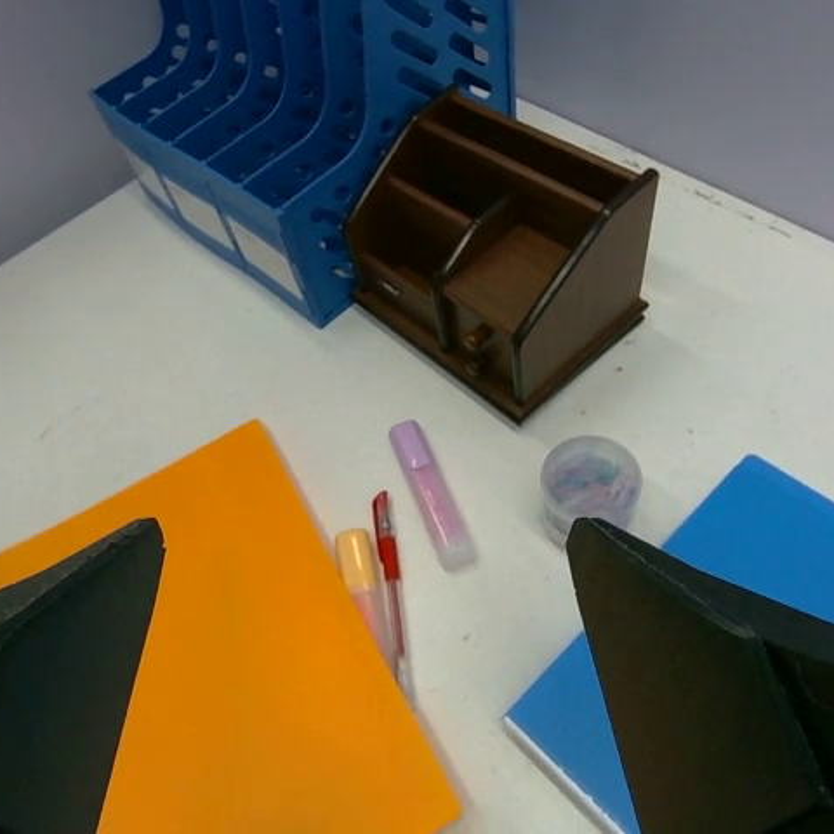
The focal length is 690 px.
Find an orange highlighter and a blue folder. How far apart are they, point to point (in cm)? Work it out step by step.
Orange highlighter: at (353, 546), depth ≈ 45.5 cm
Blue folder: at (767, 534), depth ≈ 41.8 cm
Difference in the image plane ≈ 25.6 cm
Depth difference = 45.5 - 41.8 = 3.7 cm
Total distance = √(difference in the image plane² + depth difference²) = √(25.6² + 3.7²) = 25.9 cm
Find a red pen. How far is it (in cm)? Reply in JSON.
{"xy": [381, 508], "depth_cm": 47.6}
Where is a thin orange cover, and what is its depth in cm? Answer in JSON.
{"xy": [268, 721], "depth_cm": 40.9}
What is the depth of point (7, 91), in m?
0.671
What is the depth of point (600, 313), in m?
0.484
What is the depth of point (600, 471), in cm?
41.0
